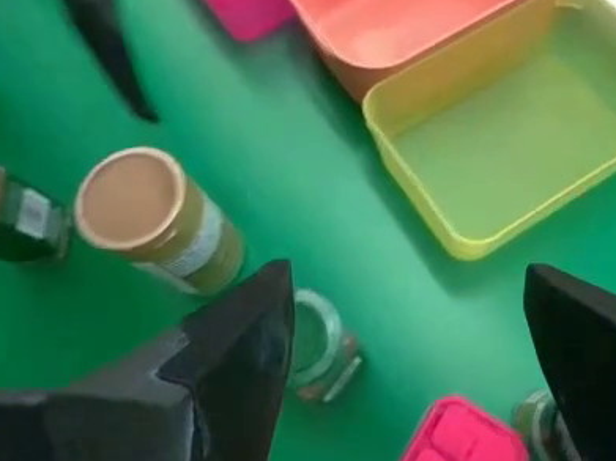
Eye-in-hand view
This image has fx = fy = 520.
After rotating the frame by 180°, which direction from the tan-topped jar at (150, 217), left or right, would you look to find the green-lidded jar at (18, 221)?
(a) left
(b) right
=> (b)
Where should a robot be, right or left of the green-lidded jar at (18, 221), to push it away from the side edge of the picture it's nearest?
(a) right
(b) left
=> (b)
Which way must the camera pan, left or right, for the pink box at (465, 444) to leave the frame without ever passing the middle?
(a) right
(b) left
=> (b)
